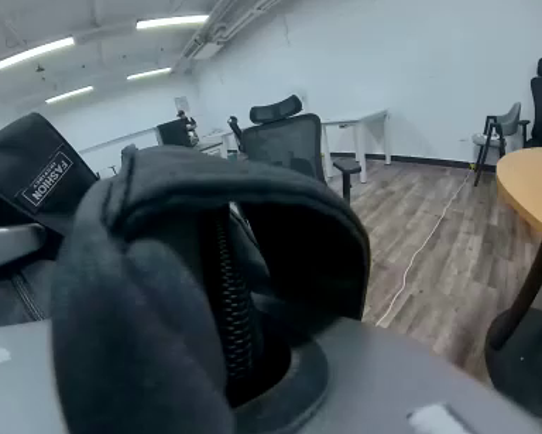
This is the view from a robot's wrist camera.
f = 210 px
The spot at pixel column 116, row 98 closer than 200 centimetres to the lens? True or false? False.
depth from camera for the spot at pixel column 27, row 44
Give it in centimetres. 131.5 centimetres.
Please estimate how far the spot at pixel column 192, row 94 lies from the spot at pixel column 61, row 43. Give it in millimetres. 4191 millimetres.
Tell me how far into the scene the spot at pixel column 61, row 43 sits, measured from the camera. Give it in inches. 52.0 inches.
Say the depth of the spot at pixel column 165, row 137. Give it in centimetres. 241.0 centimetres.
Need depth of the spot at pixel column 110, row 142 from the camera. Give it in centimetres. 434.3 centimetres.
